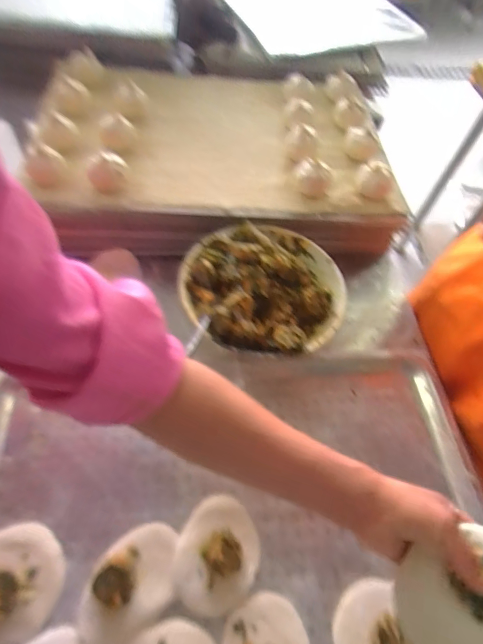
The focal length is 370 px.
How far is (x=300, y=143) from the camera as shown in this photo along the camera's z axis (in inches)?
22.92

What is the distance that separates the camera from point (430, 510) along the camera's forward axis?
10.59 inches

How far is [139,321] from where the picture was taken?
0.825 ft

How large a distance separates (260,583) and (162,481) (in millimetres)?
145

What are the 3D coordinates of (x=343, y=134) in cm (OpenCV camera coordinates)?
(17.2, -31.7, 63.7)

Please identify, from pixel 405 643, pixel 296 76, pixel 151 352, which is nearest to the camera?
pixel 151 352

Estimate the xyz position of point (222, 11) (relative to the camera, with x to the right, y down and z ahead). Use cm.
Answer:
(-3.7, -61.2, 74.5)

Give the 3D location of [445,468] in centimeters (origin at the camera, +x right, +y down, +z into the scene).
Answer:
(24.5, 17.7, 44.8)

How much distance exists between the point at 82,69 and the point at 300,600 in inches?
32.83

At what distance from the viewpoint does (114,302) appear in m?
0.239

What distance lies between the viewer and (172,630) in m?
0.348

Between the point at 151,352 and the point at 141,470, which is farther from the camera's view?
the point at 141,470

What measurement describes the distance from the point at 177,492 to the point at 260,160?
19.79 inches

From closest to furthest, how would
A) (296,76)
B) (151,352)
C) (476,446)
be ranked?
(151,352)
(476,446)
(296,76)

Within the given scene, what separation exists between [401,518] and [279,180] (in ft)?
1.560

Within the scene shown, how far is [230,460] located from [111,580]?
7.18 inches

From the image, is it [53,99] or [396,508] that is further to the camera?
[53,99]

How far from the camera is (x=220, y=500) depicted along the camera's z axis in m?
0.412

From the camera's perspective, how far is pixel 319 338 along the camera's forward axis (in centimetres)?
44.9

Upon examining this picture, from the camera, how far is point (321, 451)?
29.0cm

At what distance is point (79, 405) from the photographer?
0.253 meters

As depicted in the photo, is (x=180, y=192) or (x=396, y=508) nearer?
(x=396, y=508)

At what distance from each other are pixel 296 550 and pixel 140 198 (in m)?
0.491
